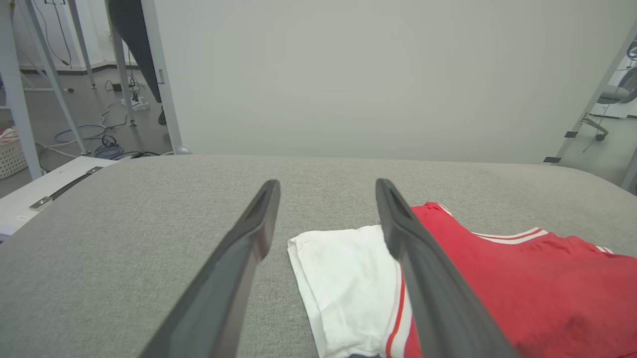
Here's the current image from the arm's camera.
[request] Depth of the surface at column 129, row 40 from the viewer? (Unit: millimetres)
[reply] 1043 mm
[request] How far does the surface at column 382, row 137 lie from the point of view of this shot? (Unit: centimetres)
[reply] 70.5 cm
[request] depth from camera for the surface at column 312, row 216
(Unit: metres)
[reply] 0.307 m
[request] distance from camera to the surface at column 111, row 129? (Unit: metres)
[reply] 1.356 m
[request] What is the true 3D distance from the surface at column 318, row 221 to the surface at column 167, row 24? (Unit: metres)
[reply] 0.567 m
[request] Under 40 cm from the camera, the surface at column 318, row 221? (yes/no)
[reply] Yes
